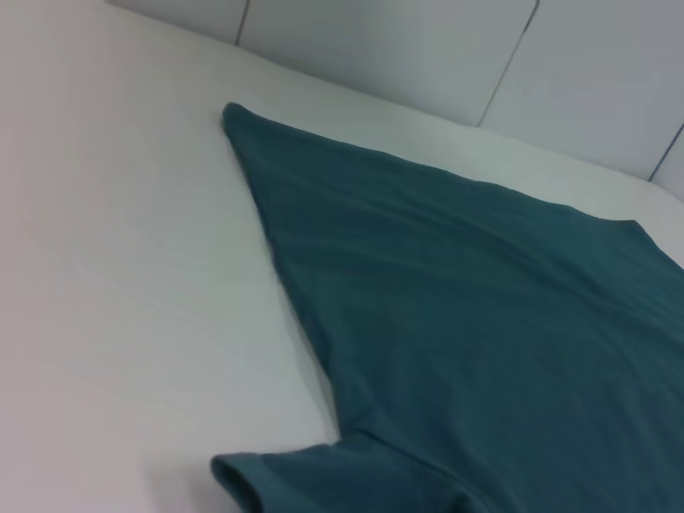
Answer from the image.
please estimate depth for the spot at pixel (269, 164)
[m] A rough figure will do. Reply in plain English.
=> The spot at pixel (269, 164) has a depth from the camera of 0.55 m.
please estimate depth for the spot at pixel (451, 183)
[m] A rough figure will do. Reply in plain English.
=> The spot at pixel (451, 183) has a depth from the camera of 0.70 m.
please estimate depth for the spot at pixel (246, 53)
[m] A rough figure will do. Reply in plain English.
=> The spot at pixel (246, 53) has a depth from the camera of 0.87 m.
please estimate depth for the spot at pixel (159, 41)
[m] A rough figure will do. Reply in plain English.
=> The spot at pixel (159, 41) has a depth from the camera of 0.76 m.
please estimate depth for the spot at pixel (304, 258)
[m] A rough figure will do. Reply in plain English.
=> The spot at pixel (304, 258) has a depth from the camera of 0.43 m.
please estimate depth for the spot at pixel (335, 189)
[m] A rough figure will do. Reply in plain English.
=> The spot at pixel (335, 189) has a depth from the camera of 0.56 m.
